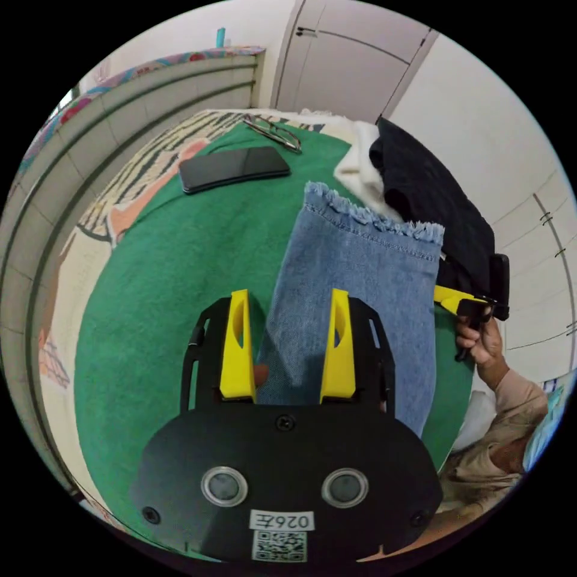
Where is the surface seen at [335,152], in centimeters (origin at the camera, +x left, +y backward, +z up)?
(-9.9, -28.7, 30.6)

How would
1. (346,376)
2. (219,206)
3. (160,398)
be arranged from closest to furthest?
(346,376) → (160,398) → (219,206)

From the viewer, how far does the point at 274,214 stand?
21.2cm

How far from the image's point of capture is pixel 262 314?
175 mm

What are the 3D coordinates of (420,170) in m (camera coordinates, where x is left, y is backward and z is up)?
(-0.233, -0.199, 0.218)

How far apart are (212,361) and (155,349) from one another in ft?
0.410

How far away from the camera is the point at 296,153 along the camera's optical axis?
0.262 m

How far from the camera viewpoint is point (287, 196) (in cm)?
22.6

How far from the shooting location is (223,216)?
0.194 meters

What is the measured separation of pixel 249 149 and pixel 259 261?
0.224 metres

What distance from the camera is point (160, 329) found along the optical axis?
0.470 ft

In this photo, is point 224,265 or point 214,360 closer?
point 214,360

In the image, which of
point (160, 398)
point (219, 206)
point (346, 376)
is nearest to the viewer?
point (346, 376)

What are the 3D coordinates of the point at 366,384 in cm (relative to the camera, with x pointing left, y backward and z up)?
(-3.3, -6.3, -4.0)

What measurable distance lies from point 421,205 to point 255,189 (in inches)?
10.18

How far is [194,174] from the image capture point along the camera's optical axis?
0.190 m

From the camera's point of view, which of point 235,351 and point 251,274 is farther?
point 251,274

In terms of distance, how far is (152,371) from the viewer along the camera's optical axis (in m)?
0.129

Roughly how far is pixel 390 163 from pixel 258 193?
0.665ft

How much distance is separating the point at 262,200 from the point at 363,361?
0.228 m

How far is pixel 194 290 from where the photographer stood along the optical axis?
0.536 ft

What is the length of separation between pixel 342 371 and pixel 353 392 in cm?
1.1

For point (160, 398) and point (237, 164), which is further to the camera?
point (237, 164)
